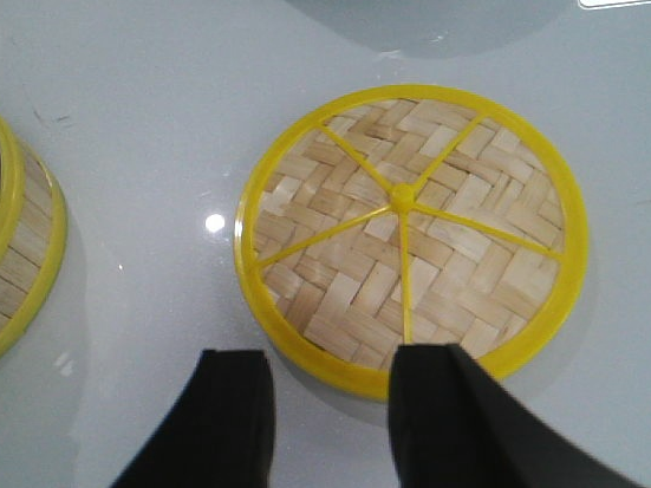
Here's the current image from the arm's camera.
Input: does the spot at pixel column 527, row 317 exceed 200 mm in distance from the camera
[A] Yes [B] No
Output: [A] Yes
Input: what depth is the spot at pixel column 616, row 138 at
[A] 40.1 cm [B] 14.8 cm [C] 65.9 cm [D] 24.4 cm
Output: [A] 40.1 cm
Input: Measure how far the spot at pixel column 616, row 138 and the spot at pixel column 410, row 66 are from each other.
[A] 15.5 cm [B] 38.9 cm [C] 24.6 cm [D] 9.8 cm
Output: [A] 15.5 cm
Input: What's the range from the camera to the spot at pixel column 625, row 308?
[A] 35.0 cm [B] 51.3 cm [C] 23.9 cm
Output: [A] 35.0 cm
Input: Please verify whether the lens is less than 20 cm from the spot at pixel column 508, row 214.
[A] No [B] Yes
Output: [A] No
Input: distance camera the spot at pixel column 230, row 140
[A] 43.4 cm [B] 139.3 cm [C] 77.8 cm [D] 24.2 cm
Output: [A] 43.4 cm
